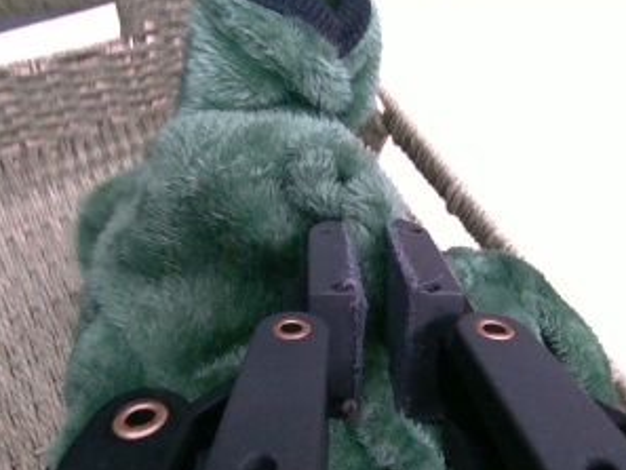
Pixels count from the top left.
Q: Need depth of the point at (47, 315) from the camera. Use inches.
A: approximately 10.1 in
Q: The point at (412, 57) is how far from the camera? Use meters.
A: approximately 0.412 m
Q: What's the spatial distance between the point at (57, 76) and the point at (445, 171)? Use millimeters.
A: approximately 236 mm
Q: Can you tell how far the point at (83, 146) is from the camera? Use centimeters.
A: approximately 31.2 cm
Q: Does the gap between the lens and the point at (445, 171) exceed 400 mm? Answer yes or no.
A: no
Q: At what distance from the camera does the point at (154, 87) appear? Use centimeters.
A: approximately 31.6 cm
